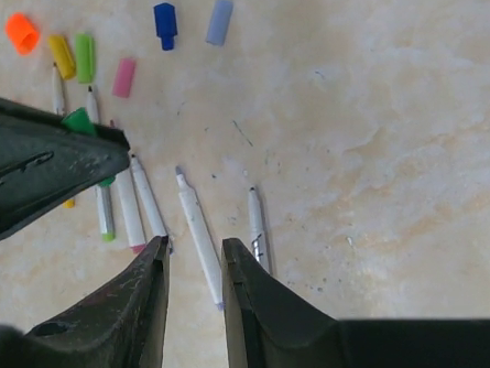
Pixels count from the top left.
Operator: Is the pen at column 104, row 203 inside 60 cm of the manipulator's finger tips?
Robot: Yes
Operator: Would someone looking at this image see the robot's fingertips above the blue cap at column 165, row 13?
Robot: No
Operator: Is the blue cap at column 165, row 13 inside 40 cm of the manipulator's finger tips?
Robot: Yes
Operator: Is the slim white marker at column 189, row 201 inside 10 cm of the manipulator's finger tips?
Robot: No
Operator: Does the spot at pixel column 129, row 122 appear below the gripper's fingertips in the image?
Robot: No
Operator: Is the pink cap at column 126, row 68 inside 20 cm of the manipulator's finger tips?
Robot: No
